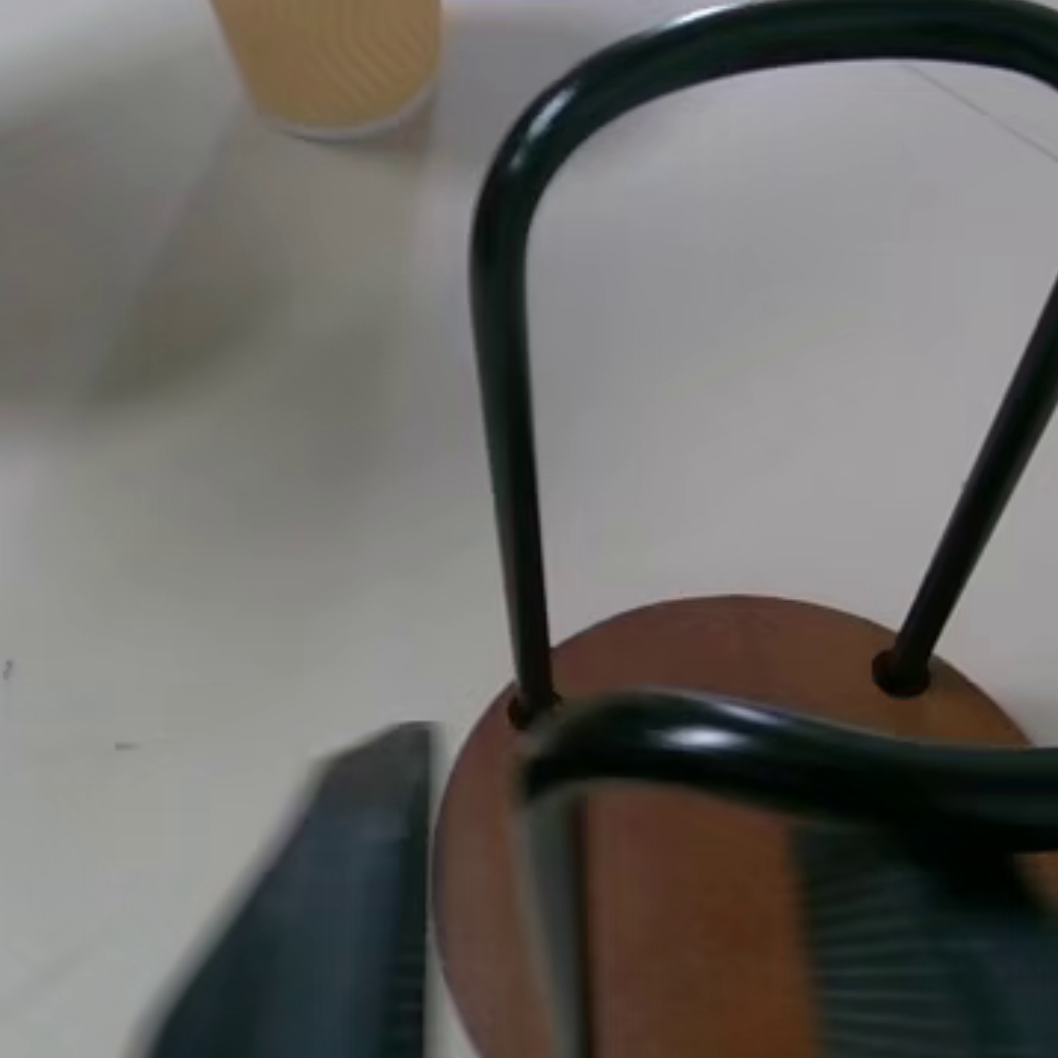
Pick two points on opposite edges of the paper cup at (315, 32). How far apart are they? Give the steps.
True size ~ 5.4 cm
Edge pixels: (226, 32), (438, 32)
Apparent size = 438 - 226 = 212 px
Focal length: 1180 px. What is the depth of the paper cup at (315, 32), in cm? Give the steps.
Distance = focal length * true size / apparent size = 1180 * 5.4 / 212 = 30.1 cm
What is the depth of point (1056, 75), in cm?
9.8
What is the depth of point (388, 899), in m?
0.070
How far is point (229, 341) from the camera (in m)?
0.276
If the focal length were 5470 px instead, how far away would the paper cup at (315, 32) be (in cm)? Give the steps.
Distance = focal length * true size / apparent size = 5470 * 5.4 / 212 = 139.3 cm
